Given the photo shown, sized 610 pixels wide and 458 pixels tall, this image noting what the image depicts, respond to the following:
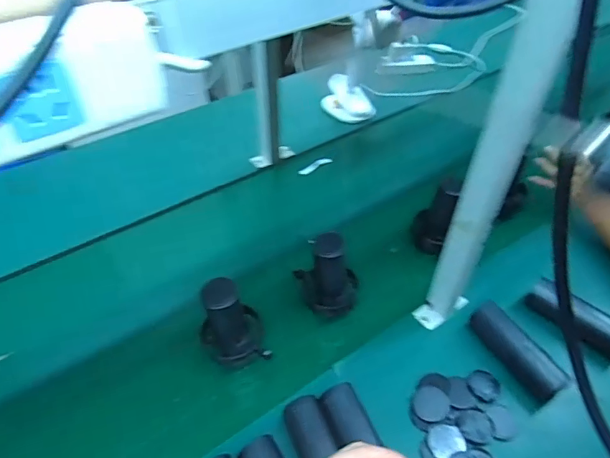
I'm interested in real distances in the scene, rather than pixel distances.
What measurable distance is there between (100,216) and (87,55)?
2.623 feet

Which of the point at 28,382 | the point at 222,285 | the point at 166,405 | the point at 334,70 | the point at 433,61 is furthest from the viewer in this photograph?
the point at 433,61

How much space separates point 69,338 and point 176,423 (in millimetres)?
264

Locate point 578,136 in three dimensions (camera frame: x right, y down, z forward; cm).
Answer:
(9.7, -3.3, 16.2)

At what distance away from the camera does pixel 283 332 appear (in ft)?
3.217

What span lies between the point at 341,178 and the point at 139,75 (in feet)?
2.704

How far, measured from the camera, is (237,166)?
1.069 metres

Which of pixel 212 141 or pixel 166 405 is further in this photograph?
pixel 212 141

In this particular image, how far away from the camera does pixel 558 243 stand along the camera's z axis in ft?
0.702

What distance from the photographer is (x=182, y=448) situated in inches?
34.68

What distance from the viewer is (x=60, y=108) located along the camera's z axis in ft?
0.726

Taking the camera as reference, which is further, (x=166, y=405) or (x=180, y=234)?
(x=180, y=234)

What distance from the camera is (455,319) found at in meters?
0.799

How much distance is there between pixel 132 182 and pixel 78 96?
81.0 centimetres

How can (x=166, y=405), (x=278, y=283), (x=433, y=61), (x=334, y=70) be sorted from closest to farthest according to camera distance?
(x=166, y=405) → (x=278, y=283) → (x=334, y=70) → (x=433, y=61)

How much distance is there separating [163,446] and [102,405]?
0.457ft

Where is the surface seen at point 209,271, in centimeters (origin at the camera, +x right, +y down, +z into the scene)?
(-21.1, 9.5, 101.1)

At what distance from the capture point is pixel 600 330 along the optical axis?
2.351 ft

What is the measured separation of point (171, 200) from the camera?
3.365 ft

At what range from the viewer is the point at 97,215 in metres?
0.943

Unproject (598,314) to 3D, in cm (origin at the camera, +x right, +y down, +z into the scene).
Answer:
(47.7, 14.0, 74.2)

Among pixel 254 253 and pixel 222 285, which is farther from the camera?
pixel 254 253

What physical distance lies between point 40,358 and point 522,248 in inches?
34.94
